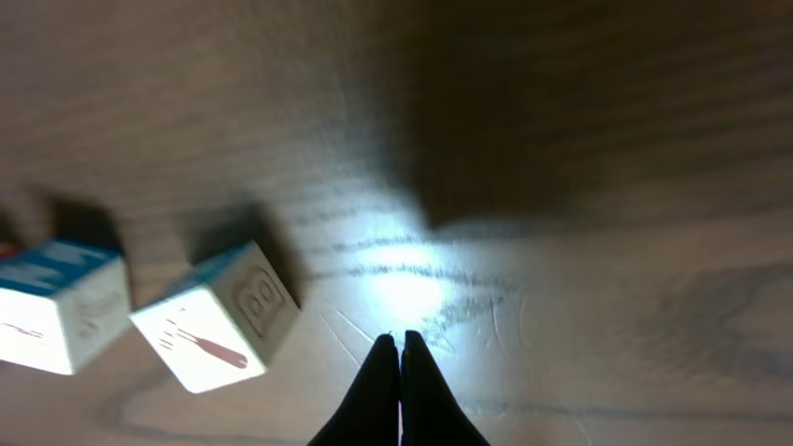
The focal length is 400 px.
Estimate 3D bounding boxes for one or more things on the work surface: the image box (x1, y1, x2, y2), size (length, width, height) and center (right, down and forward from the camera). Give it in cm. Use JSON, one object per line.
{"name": "white toy block", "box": [131, 242, 299, 393], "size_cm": [3.2, 2.9, 3.0], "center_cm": [-5.3, 2.7, 12.4]}

